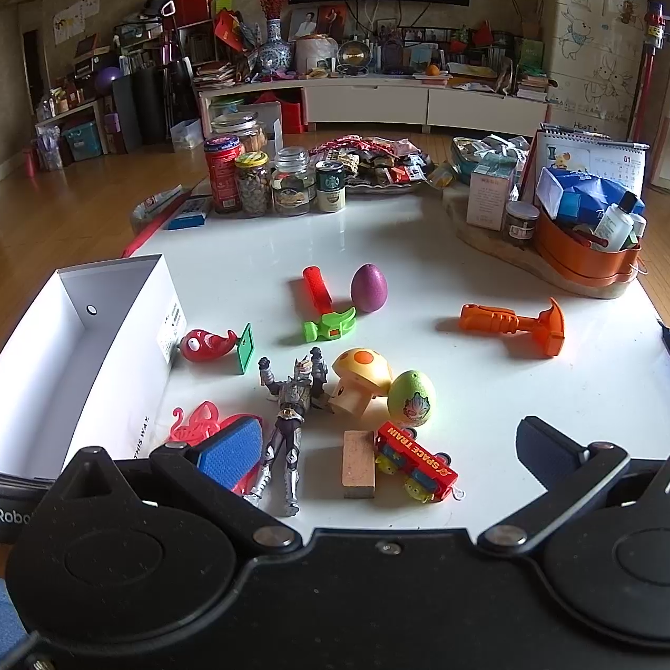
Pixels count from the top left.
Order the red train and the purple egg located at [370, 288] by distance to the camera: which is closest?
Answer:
the red train
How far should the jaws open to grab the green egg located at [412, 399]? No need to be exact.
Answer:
0.05 metres
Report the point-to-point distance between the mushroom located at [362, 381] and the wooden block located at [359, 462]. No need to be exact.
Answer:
0.08 metres
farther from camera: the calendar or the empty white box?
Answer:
the calendar
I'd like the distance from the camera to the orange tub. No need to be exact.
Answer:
0.51 metres
